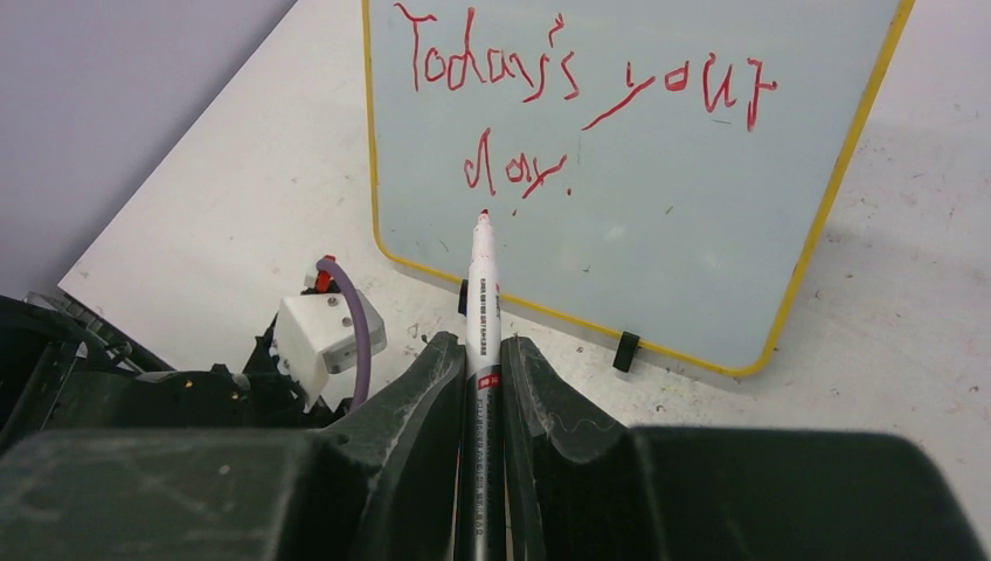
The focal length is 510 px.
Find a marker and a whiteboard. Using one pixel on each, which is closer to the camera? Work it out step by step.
Marker: pixel (479, 537), depth ≈ 9.8 cm
Whiteboard: pixel (566, 113), depth ≈ 34.8 cm
Comparison: 9.8 < 34.8
Closer: marker
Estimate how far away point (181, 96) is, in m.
0.693
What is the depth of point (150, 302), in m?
0.574
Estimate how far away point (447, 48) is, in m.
0.374
